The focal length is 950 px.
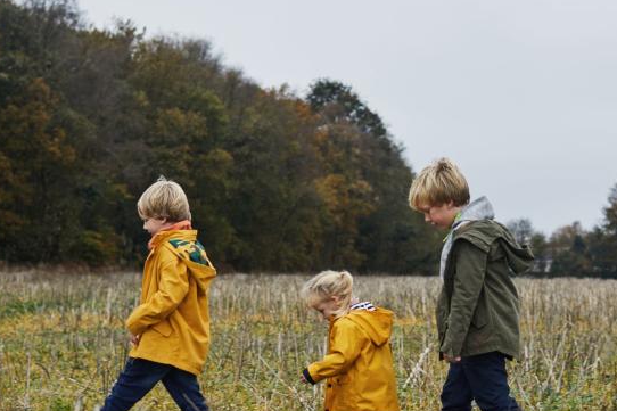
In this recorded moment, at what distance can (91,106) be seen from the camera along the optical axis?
47.9 meters

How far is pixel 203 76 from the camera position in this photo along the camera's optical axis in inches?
2445

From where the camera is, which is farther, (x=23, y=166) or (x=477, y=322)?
(x=23, y=166)

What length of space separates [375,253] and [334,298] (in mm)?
69610

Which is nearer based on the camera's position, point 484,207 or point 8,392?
point 484,207

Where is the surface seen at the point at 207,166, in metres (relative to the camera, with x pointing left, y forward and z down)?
(5.61, 54.16, -2.14)

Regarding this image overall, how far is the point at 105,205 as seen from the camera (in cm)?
5039

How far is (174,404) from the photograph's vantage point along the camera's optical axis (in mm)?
8533

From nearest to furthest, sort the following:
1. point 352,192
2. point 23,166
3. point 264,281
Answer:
point 264,281 → point 23,166 → point 352,192

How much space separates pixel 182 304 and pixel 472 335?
1.87 metres

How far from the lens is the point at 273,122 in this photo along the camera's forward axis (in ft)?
203

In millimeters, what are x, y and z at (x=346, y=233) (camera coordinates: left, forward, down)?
(-2919, 72382, 2174)

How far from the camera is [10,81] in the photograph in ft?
141

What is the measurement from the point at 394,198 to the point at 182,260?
7032 cm

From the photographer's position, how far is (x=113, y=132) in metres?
49.0

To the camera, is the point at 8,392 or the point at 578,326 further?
the point at 578,326

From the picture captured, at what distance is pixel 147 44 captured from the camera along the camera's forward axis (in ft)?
204

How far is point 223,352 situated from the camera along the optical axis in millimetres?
11064

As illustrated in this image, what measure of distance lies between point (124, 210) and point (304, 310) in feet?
122

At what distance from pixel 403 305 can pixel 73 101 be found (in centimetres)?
3369

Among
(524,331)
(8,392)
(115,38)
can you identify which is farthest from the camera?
(115,38)

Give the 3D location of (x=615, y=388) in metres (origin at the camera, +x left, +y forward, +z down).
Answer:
(-2.60, 7.80, 1.55)

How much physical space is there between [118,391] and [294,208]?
186 ft
